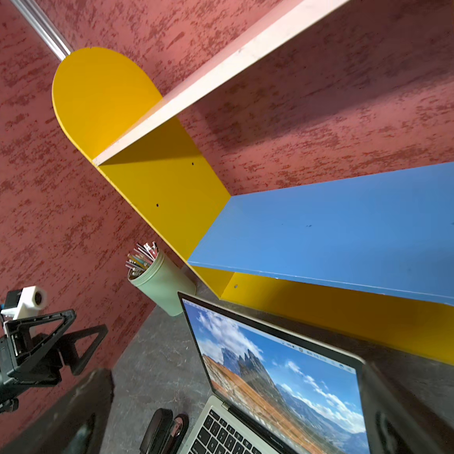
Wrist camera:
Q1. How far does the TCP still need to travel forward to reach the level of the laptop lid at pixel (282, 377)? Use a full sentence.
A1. In the pointing direction, the distance still to close between the jaws and the laptop lid at pixel (282, 377) is 5 inches.

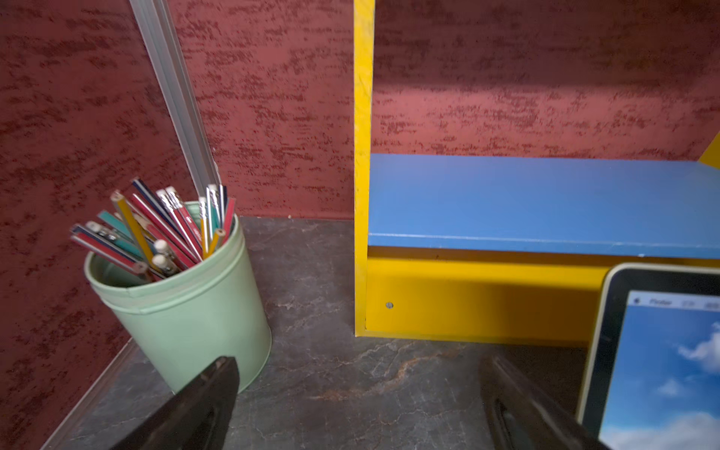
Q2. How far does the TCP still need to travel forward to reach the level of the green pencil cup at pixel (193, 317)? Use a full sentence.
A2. In the pointing direction, the distance still to close between the jaws and the green pencil cup at pixel (193, 317) is 3 inches.

